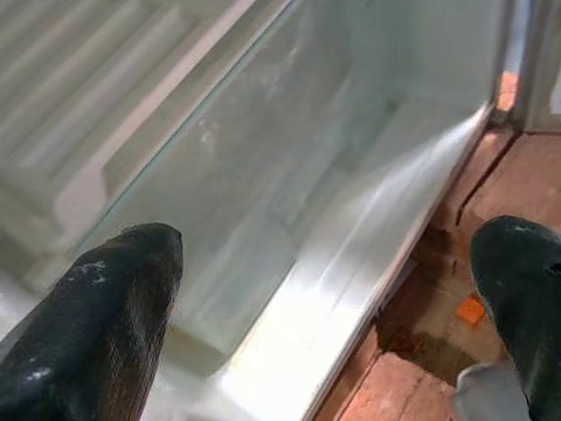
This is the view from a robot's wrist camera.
pixel (219, 85) distance to camera (metres): 0.271
pixel (325, 125) distance to camera (metres): 0.415
pixel (18, 94) distance to camera (metres): 0.262
pixel (159, 246) distance to camera (metres): 0.090
pixel (365, 218) distance to camera (metres): 0.465
pixel (274, 233) distance to camera (metres): 0.402
